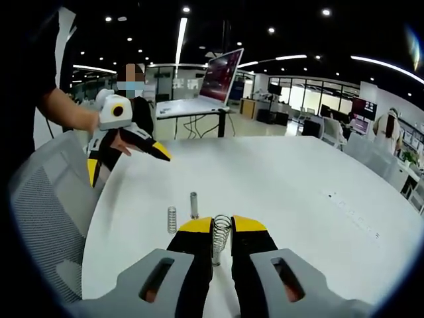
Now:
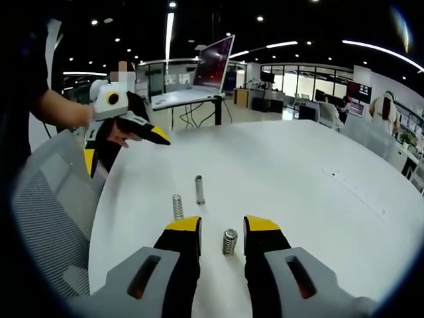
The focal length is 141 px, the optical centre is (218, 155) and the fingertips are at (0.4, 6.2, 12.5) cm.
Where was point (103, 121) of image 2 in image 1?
[107, 131]
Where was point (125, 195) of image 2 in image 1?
[124, 199]
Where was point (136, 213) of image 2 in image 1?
[133, 220]
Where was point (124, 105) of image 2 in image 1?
[128, 118]
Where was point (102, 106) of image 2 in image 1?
[107, 117]
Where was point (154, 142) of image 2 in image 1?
[155, 156]
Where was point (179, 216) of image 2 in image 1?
[172, 228]
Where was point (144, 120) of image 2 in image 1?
[146, 134]
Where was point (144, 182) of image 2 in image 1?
[143, 189]
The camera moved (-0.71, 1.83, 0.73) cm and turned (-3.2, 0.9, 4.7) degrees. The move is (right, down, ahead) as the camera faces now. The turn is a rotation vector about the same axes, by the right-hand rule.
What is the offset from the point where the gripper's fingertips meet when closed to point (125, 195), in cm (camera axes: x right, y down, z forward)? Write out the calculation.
Match in image 1: (124, 199)
Lens distortion: too large to triangulate
Depth ~ 24.2 cm
Right of the camera ~ -19.6 cm
Down from the camera ~ 8.3 cm
From the fingertips = (right, down, depth) - fingertips = (-19.6, 8.3, 24.2) - (0.4, 6.2, 12.5) = (-20.0, 2.1, 11.7) cm
Is that point where the fingertips would close? no
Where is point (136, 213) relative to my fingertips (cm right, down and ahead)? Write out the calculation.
Match in image 1: (133, 220)
Lens distortion: too large to triangulate
Depth ~ 20.6 cm
Right of the camera ~ -14.6 cm
Down from the camera ~ 10.4 cm
From the fingertips = (right, down, depth) - fingertips = (-14.6, 10.4, 20.6) - (0.4, 6.2, 12.5) = (-15.0, 4.2, 8.1) cm
Is that point where the fingertips would close? no
